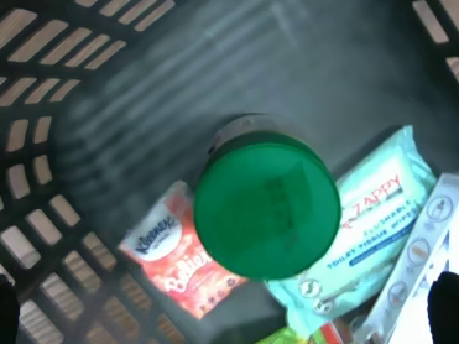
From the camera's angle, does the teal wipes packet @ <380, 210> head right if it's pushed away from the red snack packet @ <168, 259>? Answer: yes
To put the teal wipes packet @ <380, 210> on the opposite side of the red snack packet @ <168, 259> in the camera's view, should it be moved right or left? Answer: left
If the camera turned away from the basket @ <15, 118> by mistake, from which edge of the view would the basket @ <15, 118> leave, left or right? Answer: left
